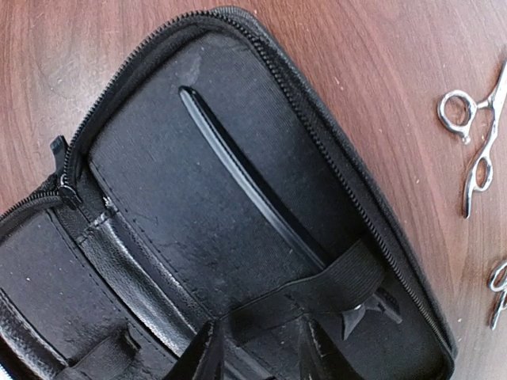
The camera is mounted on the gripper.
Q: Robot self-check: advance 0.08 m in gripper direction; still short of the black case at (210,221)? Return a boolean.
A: False
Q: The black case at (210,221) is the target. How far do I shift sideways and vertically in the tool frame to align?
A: Left by 0.022 m, up by 0.027 m
